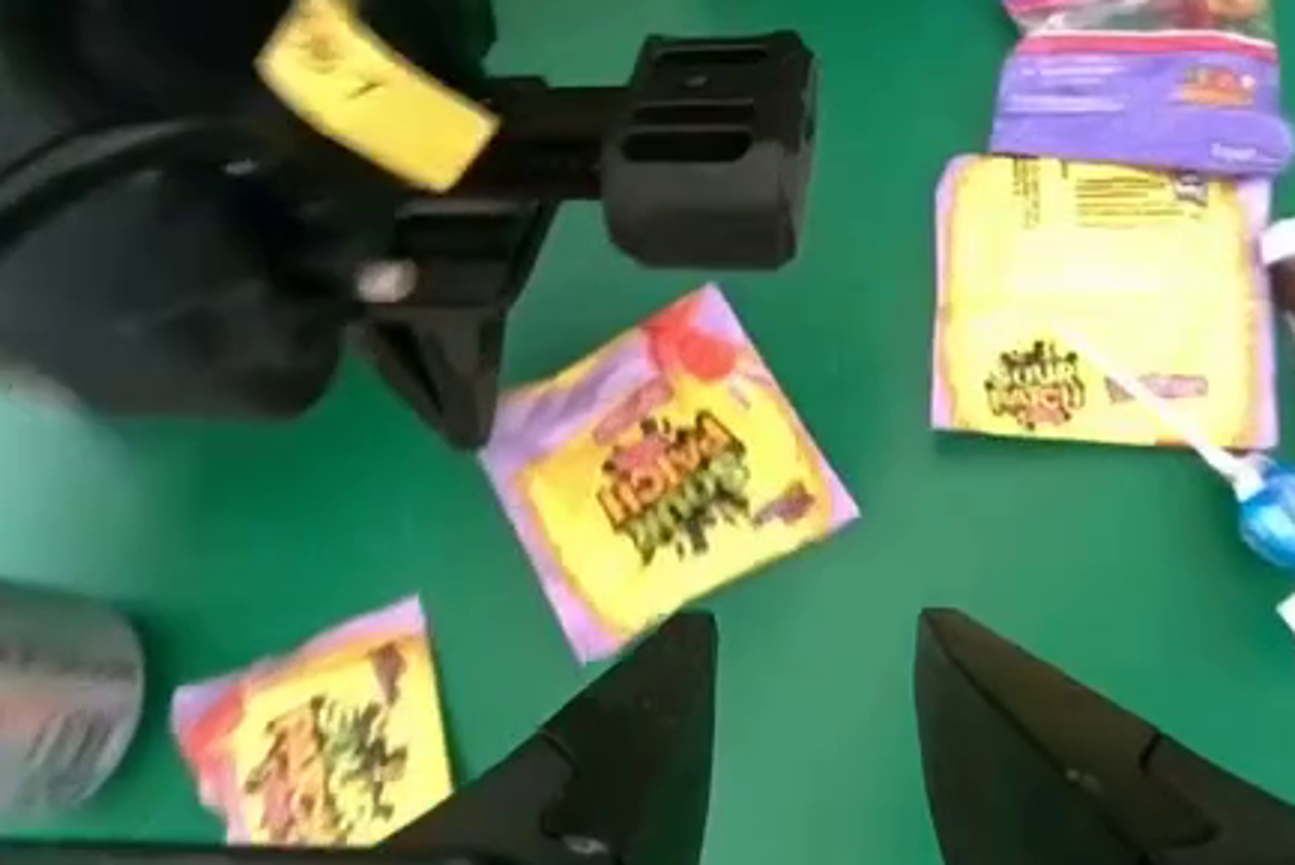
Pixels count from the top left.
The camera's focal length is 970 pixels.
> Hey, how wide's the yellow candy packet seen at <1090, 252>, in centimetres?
7.5
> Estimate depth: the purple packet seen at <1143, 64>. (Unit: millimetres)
247
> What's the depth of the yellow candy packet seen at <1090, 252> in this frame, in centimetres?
23.3
